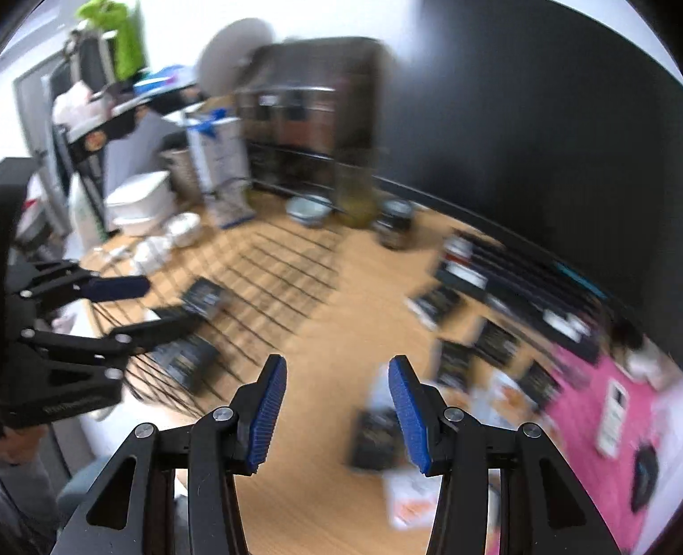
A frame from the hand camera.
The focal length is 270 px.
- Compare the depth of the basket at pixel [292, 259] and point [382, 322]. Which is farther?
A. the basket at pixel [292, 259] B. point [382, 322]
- A
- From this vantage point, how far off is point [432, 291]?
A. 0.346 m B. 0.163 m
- A
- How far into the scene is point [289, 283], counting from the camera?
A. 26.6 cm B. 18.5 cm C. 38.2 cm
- C
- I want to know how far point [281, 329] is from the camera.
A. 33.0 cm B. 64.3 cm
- A
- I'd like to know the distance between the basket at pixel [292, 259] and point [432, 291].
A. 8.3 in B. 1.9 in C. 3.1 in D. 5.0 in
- A
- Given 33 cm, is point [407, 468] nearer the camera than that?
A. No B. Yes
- B
